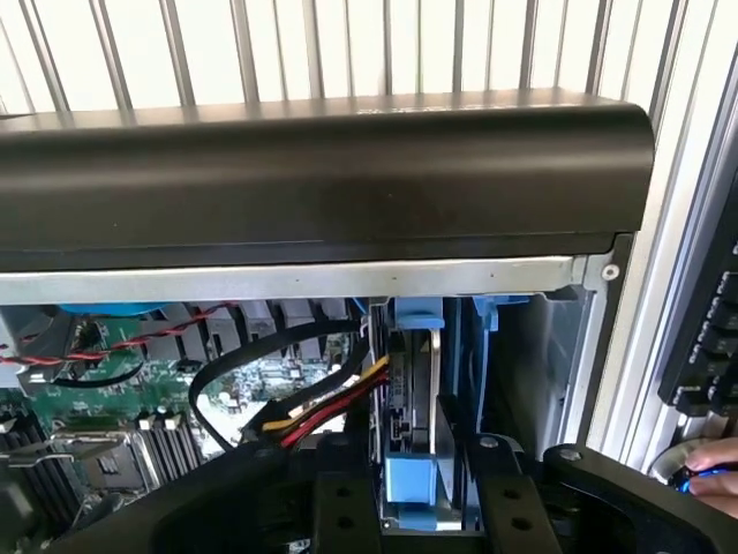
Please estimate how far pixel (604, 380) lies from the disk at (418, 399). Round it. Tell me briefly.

They're about 26 centimetres apart.

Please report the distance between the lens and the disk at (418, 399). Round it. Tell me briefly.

About 18 centimetres.

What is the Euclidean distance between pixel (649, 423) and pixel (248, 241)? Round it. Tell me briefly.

Best guess: 40 centimetres.

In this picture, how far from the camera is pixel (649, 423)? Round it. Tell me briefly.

It's about 38 centimetres away.

